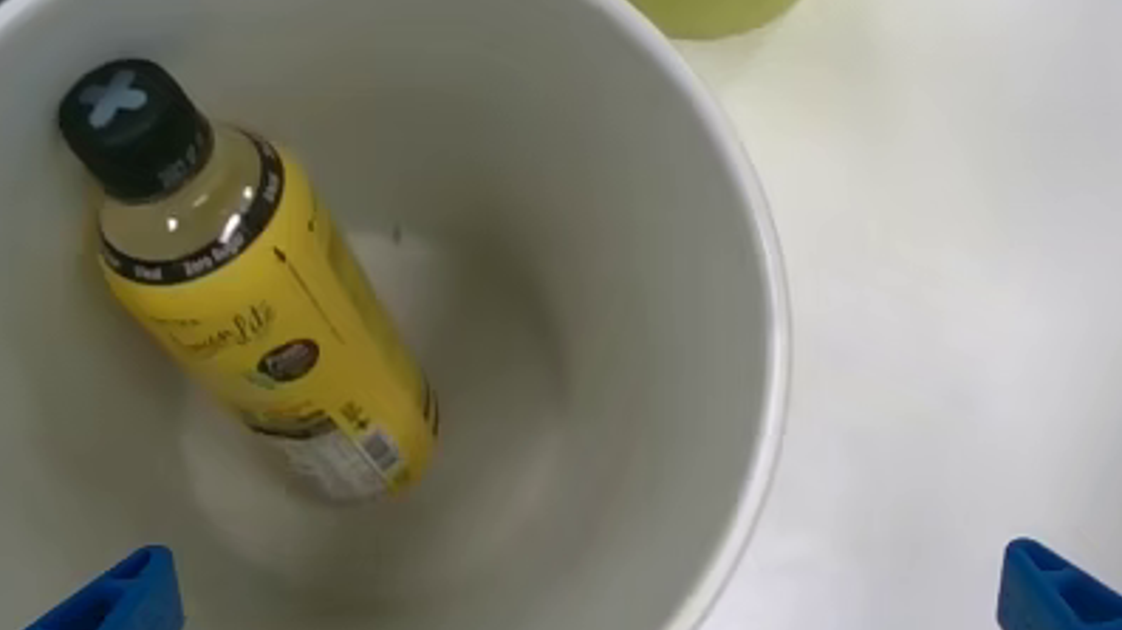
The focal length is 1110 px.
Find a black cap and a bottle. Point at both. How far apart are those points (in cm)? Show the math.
Black cap: at (137, 131), depth ≈ 26.6 cm
Bottle: at (235, 264), depth ≈ 29.0 cm
Offset across the image ≈ 3.6 cm
Depth offset = 29.0 - 26.6 = 2.4 cm
Distance = sqrt(offset across the image^2 + depth offset^2) = sqrt(3.6^2 + 2.4^2) = 4.3 cm
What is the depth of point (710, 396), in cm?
28.7
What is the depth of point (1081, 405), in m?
0.517
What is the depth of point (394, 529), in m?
0.445
